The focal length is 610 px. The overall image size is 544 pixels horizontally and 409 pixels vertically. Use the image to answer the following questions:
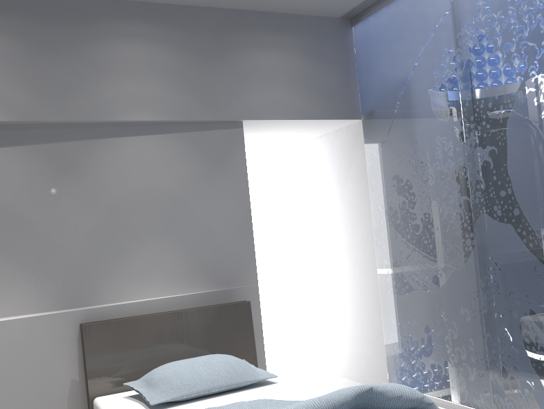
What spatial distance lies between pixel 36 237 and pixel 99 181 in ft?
1.63

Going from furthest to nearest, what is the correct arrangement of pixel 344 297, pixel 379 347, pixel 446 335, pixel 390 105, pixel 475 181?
pixel 344 297, pixel 379 347, pixel 390 105, pixel 446 335, pixel 475 181

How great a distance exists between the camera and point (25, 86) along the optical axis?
3493mm

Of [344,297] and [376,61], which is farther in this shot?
[344,297]

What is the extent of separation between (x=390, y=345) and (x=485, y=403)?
0.90 metres

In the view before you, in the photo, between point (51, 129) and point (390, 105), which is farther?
point (390, 105)

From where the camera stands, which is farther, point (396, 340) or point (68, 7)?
point (396, 340)

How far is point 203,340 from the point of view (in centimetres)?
365

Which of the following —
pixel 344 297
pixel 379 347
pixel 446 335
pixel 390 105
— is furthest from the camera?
pixel 344 297

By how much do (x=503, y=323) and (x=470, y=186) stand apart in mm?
785

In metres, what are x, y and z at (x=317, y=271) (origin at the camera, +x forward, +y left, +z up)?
(5.31, -0.39, -0.58)

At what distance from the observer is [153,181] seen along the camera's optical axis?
3840 mm

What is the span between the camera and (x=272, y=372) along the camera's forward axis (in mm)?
5460

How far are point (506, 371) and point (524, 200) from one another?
3.13 ft

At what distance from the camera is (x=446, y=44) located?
12.2ft

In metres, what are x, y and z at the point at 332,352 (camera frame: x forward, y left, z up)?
(5.16, -0.51, -1.25)

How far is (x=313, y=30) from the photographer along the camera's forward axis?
4438mm

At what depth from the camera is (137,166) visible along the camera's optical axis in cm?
381

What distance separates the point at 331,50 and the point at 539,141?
1.82 meters

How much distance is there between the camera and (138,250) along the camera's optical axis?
376cm

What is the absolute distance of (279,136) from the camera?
495cm

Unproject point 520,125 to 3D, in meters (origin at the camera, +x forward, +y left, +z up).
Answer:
(3.22, -1.28, 0.41)

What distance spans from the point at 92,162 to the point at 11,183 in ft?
1.57
